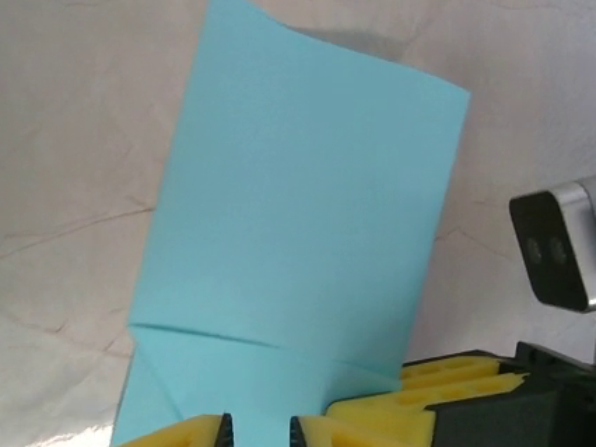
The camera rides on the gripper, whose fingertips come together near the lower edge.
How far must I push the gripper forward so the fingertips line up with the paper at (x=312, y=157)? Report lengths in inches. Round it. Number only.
4
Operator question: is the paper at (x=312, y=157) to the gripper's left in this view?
no
